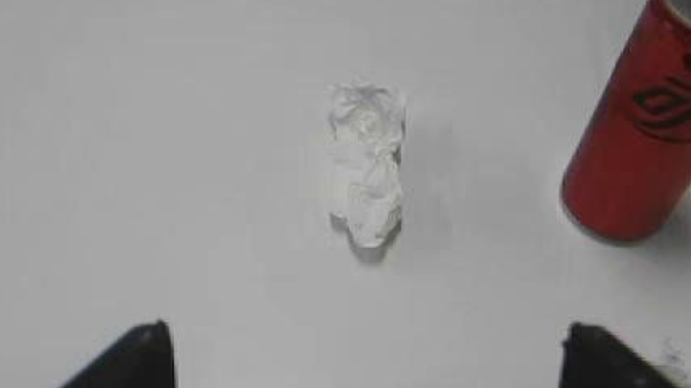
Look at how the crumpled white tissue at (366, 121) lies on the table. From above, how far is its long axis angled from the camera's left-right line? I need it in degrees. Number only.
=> 88
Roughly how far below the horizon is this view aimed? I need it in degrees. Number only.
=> 53
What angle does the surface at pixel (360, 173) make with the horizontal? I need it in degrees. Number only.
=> 16
